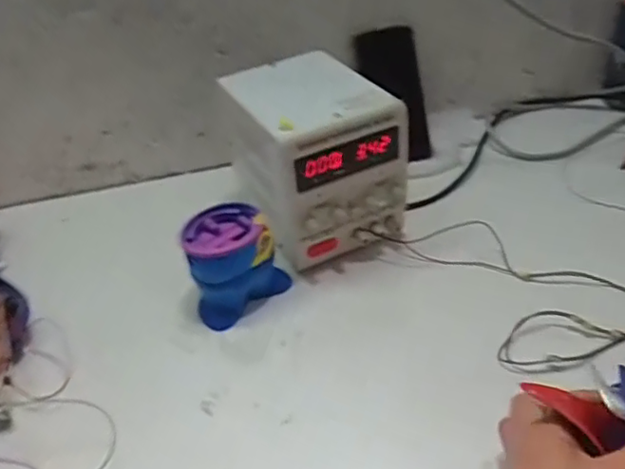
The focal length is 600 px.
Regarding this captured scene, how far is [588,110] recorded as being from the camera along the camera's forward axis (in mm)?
808

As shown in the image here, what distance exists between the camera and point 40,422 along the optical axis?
1.605ft

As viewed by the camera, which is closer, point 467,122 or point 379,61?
point 379,61

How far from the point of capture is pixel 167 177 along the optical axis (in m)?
0.785

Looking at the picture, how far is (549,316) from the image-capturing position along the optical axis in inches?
20.40

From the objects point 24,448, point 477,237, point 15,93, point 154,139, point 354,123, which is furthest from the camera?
point 154,139

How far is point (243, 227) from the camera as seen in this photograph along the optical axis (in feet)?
1.871

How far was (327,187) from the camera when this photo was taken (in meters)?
0.555

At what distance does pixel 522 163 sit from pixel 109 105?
49.2cm

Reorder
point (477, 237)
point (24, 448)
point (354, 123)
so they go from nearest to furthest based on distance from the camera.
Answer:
point (24, 448) → point (354, 123) → point (477, 237)

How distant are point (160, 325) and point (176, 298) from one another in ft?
0.097

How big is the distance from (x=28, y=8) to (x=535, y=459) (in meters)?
0.614

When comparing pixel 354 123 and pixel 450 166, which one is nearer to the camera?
pixel 354 123

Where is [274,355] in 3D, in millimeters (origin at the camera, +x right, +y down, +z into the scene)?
(-33, 107, 534)

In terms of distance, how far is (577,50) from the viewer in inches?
27.78

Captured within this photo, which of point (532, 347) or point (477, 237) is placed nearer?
point (532, 347)

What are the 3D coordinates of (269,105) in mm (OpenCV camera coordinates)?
(-40, -118, 552)

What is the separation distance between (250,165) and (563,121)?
17.51 inches

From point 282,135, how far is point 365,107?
8.4cm

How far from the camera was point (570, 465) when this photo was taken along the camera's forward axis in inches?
13.31

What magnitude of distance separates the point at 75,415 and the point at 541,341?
15.29 inches

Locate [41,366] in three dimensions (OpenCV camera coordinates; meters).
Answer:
(-0.239, 0.117, 0.532)

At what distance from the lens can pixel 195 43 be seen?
678 mm
